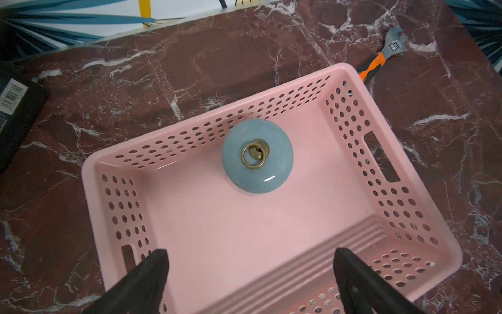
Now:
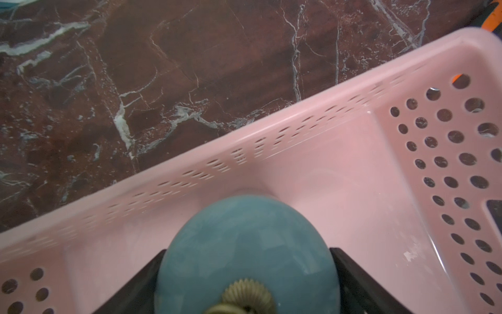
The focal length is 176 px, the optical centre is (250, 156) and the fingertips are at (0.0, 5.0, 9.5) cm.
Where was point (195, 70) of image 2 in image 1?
[219, 79]
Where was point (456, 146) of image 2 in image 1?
[349, 114]
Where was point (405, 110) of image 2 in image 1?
[330, 100]
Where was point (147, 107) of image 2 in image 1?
[190, 98]
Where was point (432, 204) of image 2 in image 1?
[348, 149]
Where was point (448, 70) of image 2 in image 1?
[340, 79]
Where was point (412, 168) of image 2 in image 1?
[338, 131]
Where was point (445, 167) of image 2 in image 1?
[348, 125]
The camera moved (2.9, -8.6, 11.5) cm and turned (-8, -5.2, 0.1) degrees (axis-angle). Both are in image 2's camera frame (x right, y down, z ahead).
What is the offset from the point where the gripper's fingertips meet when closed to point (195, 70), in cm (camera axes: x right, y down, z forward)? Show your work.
In image 1: (219, 79)
Lens distortion: small
Without the rotation = (219, 79) rotated by (8, 5.2, -0.1) degrees = (233, 49)
Shift in x = 233 - 195 = 38 px
Pixels from centre = 233 - 250 = -17 px
Depth = (focal length * move right - pixels from centre * move ahead) / shift = (176 * 2.9 - (-17) * 11.5) / 38 = (510.4 - (-195.5)) / 38 = 705.9 / 38 = 18.6 cm
Right of the camera ≈ -5.8 cm
Down from the camera ≈ -8.5 cm
From the fingertips = (right, down, depth) - fingertips = (-5.8, -8.5, 18.6) - (0.0, 5.0, 9.5) = (-5.8, -13.5, 9.1) cm
Would closing now pinch that exact spot? no
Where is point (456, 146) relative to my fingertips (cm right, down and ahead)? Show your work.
In image 1: (349, 114)
Lens distortion: small
Without the rotation = (349, 114) rotated by (8, 5.2, -0.1) degrees = (377, 83)
Shift in x = 377 - 456 = -79 px
Pixels from centre = 377 - 250 = 127 px
Depth = (focal length * move right - pixels from centre * move ahead) / shift = (176 * 2.9 - 127 * 11.5) / (-79) = (510.4 - 1460.5) / (-79) = -950.1 / (-79) = 12.0 cm
Right of the camera = (x - centre x) * depth / focal length = (456 - 250) * 12.0 / 176 = 14.0 cm
Down from the camera = (y - centre y) * depth / focal length = (146 - 156) * 12.0 / 176 = -0.7 cm
From the fingertips = (right, down, depth) - fingertips = (14.0, -0.7, 12.0) - (0.0, 5.0, 9.5) = (14.0, -5.7, 2.5) cm
Would closing now pinch that exact spot? no
